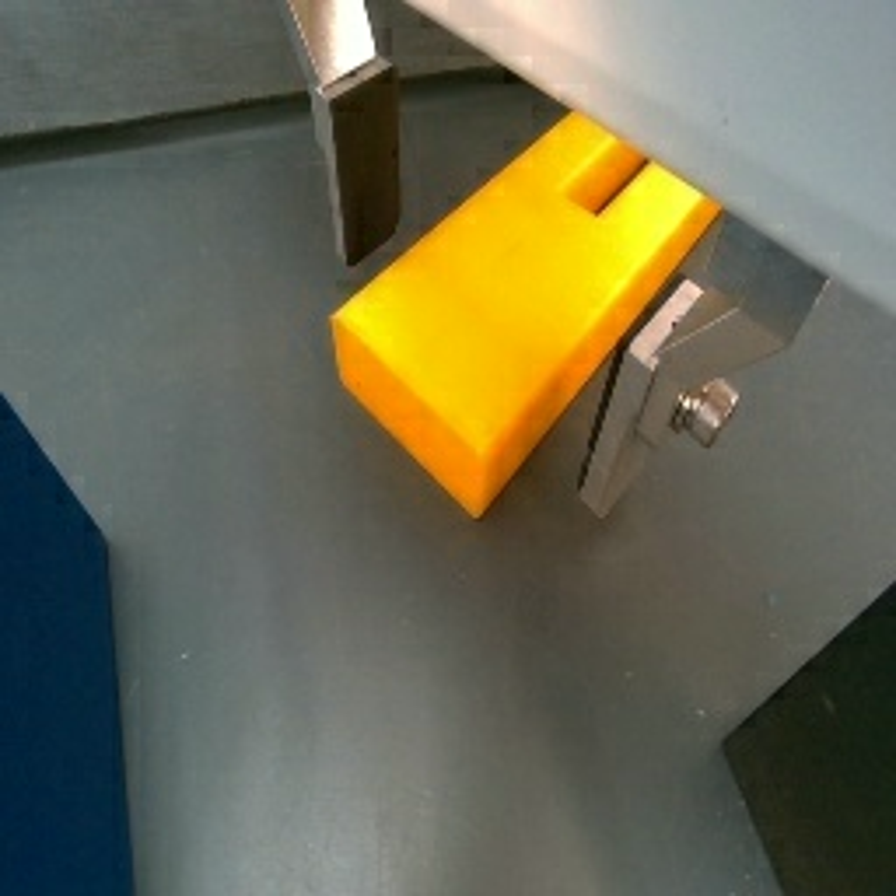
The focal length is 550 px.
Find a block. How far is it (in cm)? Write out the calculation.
Location: (474, 344)
Endpoints: (433, 231), (597, 362)
Size in pixels = sqrt((597 - 433)**2 + (362 - 231)**2) = 210 px
Actual size ~ 5.5 cm
Depth = focal length * actual size / size in pixels = 550 * 5.5 / 210 = 14.4 cm
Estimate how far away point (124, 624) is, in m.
0.124
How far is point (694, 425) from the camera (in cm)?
10.6
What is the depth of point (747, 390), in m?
0.158
